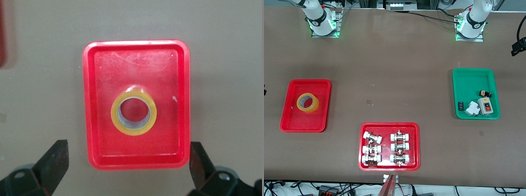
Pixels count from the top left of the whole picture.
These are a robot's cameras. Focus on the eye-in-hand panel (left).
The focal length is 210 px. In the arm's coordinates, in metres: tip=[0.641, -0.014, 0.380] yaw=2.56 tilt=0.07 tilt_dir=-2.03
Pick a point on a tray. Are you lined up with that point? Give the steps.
Tray: pixel (99, 150)
Where the gripper would land: (140, 86)
Error right in the image ≈ -0.111 m
Error up in the image ≈ -0.172 m
Image right, in the arm's axes = (cos(yaw), sin(yaw)) = (cos(2.56), sin(2.56)) = (-0.836, 0.549)
Image up, in the arm's axes = (-sin(yaw), cos(yaw)) = (-0.549, -0.836)
Move = error right × image right + error up × image up = -0.111 × (-0.836, 0.549) + (-0.172) × (-0.549, -0.836) = (0.187, 0.083) m
New position = tip + move = (0.641, -0.014) + (0.187, 0.083) = (0.828, 0.069) m
Length of the move = √(0.187² + 0.083²) = 0.205 m
Lined up (within 0.02 m)? 0.205 ≥ 0.02, so no
